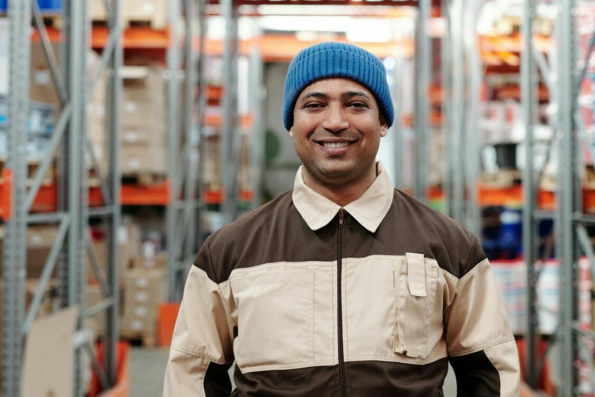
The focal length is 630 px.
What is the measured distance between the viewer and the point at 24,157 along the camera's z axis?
10.3 ft

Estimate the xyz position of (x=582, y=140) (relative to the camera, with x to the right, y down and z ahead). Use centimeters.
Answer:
(197, -40, 436)

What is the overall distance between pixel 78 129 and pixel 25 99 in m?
0.82

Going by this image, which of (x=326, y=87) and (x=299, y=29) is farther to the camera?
(x=299, y=29)

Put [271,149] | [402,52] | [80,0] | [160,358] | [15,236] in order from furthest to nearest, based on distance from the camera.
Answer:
[271,149]
[402,52]
[160,358]
[80,0]
[15,236]

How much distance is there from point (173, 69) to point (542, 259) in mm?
3844

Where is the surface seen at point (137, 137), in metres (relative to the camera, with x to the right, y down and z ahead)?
(-1.60, -0.61, 6.26)

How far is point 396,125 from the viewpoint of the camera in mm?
11311

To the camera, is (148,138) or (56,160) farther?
(148,138)

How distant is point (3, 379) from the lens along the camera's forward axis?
3137 mm

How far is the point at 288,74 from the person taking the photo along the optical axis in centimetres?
183

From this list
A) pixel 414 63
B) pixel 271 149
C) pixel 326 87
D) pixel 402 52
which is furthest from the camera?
pixel 271 149

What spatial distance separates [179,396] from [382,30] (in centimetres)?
1270

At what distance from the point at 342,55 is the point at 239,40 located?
10.5 m

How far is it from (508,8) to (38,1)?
14.9 ft

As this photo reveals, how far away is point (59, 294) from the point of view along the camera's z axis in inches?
155

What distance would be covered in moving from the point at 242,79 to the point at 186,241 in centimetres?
695

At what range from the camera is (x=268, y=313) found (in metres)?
1.60

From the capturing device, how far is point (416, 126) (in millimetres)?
7806

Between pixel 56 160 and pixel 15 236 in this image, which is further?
pixel 56 160

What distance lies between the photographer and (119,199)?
487 centimetres

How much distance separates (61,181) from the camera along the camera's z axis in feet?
12.7

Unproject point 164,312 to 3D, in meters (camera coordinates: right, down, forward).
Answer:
(-1.32, 1.13, 6.25)
